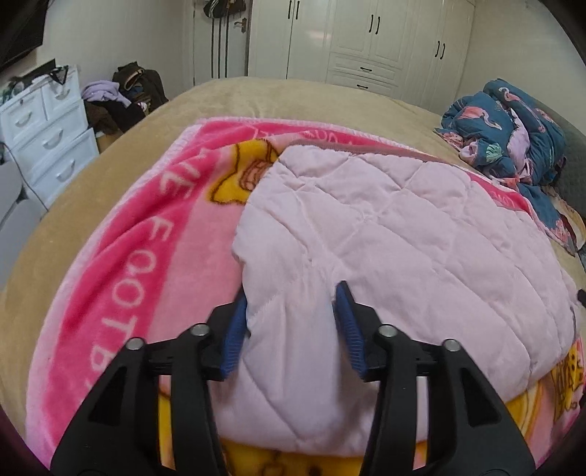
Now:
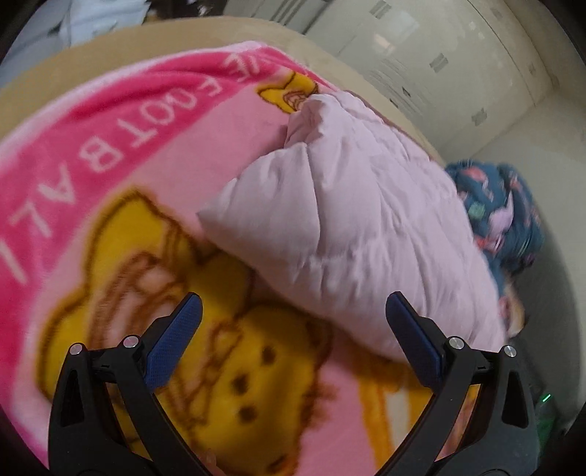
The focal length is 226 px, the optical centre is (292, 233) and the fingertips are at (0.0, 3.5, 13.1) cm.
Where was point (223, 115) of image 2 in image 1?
[186, 256]
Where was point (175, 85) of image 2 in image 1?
[129, 249]
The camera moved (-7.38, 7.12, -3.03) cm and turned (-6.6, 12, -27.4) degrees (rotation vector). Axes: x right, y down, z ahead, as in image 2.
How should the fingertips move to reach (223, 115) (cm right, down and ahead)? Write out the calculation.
Match in image 1: (186, 256)
Lens distortion: significant, but it mostly cancels in the depth
Without the rotation = (186, 256) rotated by (6.6, -12, 27.4) degrees = (130, 161)
Shift in x = 130 - 223 = -93 px
Pixels from centre = 130 - 292 = -162 px
Depth = (focal length * move right - pixels from centre * move ahead) / shift = (226 * (-7.38) - (-162) * (-3.03)) / (-93) = (-1667.88 - 490.86) / (-93) = -2158.74 / (-93) = 23.2 cm
Right of the camera ~ -8.1 cm
Down from the camera ~ -13.9 cm
Offset = (right, down, depth) - fingertips = (-8.1, -13.9, 23.2) - (0.0, 3.5, 13.1) = (-8.1, -17.4, 10.1) cm
Is that point where the fingertips would close? no
